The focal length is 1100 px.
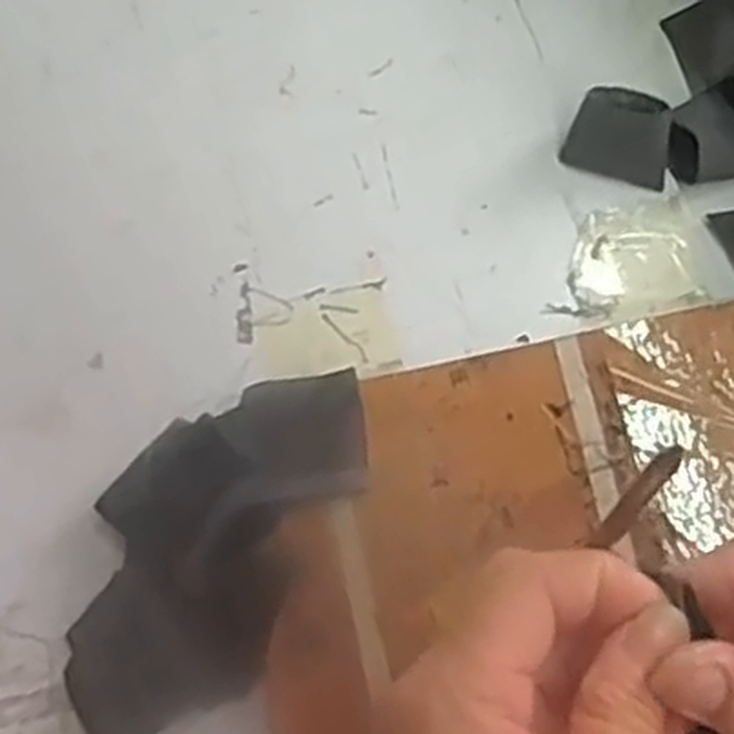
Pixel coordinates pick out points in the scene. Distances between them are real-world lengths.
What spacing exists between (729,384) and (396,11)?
222mm

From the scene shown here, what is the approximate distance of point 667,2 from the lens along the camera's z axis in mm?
484

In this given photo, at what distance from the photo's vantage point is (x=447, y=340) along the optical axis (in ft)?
1.49

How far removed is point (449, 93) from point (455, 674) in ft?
1.02

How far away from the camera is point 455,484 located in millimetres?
428

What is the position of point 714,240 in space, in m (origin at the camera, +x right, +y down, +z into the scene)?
(0.146, -0.053, 0.454)

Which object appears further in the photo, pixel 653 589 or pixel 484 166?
pixel 484 166

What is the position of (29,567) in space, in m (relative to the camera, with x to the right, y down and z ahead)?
(-0.131, 0.078, 0.446)

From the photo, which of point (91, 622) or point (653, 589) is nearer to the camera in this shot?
point (653, 589)

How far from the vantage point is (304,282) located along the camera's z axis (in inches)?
18.31

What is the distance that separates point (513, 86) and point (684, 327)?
0.13 meters

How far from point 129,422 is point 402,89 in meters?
0.18

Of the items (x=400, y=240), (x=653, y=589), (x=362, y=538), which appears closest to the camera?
(x=653, y=589)

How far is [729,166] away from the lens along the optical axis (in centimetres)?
45.7

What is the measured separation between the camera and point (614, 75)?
18.78 inches

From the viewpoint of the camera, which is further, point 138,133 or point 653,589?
point 138,133

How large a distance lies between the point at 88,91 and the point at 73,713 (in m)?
0.26

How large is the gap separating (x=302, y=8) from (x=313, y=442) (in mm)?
204

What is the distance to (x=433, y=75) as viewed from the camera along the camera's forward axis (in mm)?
484

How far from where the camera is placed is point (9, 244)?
0.48 m

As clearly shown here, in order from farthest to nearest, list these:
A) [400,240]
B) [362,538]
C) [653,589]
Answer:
[400,240] → [362,538] → [653,589]

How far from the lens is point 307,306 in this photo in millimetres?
461

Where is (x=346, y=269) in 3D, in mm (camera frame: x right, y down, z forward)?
(-9, -41, 465)
